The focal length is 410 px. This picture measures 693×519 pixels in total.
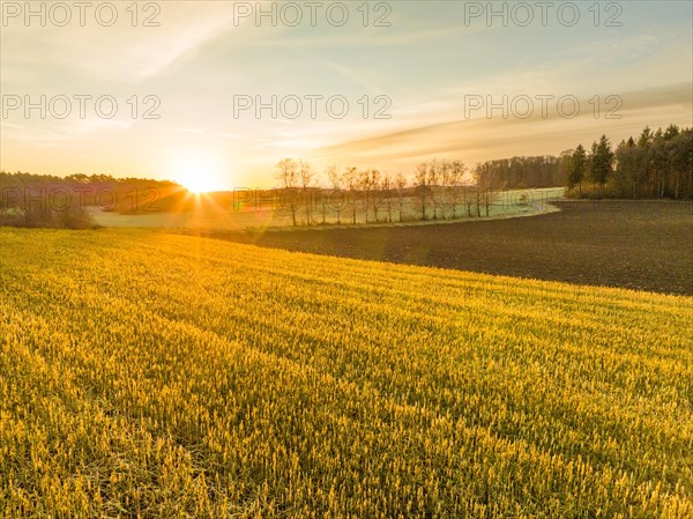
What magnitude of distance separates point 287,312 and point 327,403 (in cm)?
523

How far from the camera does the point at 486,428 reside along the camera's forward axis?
16.2 feet

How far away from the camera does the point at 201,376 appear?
6.20m

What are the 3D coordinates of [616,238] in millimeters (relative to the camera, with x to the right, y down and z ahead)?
(33792, -2605, 51219)

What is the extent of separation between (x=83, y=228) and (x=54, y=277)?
161 ft

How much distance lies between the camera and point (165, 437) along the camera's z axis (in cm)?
462

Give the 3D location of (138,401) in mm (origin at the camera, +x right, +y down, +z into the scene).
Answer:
(-2727, 1859, 5348)

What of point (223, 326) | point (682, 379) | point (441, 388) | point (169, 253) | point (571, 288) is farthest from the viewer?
point (169, 253)

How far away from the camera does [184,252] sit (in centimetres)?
2545

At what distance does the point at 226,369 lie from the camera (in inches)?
256

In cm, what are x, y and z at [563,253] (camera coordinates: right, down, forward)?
(1967, -52, 3712)

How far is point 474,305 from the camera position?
40.1ft

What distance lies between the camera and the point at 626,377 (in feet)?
22.8

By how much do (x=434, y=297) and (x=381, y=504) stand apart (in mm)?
9831

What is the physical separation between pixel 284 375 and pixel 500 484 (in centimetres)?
343

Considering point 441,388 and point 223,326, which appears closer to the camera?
point 441,388

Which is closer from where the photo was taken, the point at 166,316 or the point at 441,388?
the point at 441,388

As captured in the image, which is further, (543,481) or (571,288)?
(571,288)

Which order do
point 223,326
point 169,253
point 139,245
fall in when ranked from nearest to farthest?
point 223,326 → point 169,253 → point 139,245

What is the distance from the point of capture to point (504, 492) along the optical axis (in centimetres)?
380

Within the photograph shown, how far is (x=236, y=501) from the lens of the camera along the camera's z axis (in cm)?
371

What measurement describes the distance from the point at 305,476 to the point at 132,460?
1.86 m

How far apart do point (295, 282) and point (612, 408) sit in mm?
11285
